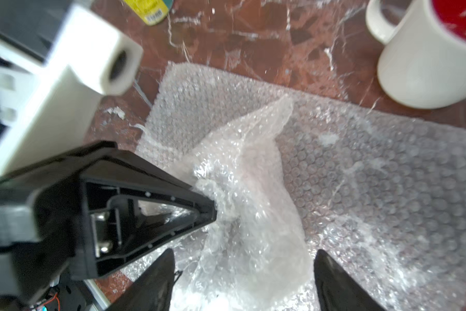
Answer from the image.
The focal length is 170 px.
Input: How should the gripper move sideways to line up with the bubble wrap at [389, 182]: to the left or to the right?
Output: right
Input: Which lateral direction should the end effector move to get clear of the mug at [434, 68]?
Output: left
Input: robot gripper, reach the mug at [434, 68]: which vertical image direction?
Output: up
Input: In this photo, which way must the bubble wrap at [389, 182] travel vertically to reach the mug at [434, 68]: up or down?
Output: up
